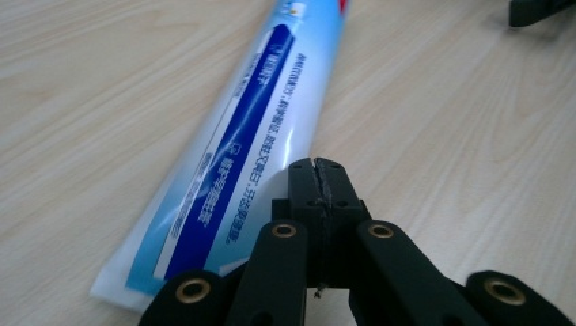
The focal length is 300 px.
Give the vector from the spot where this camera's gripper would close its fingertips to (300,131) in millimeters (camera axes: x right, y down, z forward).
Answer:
(-4, -22, 18)

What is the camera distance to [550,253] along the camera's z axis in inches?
5.29

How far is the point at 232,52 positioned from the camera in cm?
16.0

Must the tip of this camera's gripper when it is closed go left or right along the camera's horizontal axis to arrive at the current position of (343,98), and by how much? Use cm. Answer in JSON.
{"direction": "right", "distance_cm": 2.0}

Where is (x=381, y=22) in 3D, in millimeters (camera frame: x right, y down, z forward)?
(61, -93, 193)

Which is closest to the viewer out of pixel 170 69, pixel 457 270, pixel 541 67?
pixel 457 270

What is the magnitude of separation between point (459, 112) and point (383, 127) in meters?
0.051

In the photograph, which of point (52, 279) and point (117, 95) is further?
point (117, 95)

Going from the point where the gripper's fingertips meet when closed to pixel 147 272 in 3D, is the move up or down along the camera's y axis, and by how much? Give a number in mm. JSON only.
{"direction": "down", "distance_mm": 30}

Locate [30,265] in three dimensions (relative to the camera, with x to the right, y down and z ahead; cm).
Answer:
(-9.0, 3.6, 10.2)

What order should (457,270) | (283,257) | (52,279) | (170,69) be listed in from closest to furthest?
(283,257)
(52,279)
(457,270)
(170,69)

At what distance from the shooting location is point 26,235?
0.106 metres

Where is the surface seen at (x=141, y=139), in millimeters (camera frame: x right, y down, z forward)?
(-65, -11, 130)

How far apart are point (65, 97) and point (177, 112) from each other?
50 millimetres

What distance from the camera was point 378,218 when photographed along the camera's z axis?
0.425 ft

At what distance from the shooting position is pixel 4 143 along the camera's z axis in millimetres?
120

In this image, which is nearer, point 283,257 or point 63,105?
point 283,257

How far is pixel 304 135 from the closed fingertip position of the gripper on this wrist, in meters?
0.027

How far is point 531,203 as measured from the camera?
145 mm

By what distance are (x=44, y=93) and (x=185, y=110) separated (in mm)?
63

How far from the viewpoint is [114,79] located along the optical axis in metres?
0.141

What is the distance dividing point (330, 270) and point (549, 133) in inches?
6.79

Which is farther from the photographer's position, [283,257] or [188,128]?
[188,128]

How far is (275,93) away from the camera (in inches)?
5.26

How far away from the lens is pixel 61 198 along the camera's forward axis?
0.373 ft

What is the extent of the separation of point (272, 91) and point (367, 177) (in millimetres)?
59
